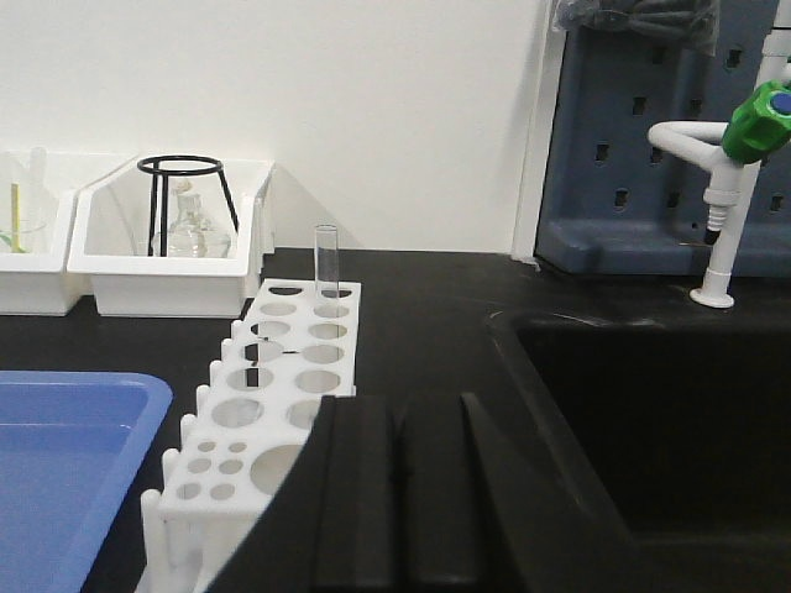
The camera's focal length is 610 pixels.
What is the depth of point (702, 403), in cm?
66.7
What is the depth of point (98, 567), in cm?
31.4
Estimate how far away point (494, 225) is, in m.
0.81
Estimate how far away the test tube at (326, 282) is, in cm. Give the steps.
Actual span: about 5.9 cm
Edge pixels: (325, 225), (328, 316)
Span in pixels = sqrt((328 - 325)^2 + (316 - 225)^2) = 91 px
Distance = focal length * actual span / span in pixels = 610 * 5.9 / 91 = 39.5 cm
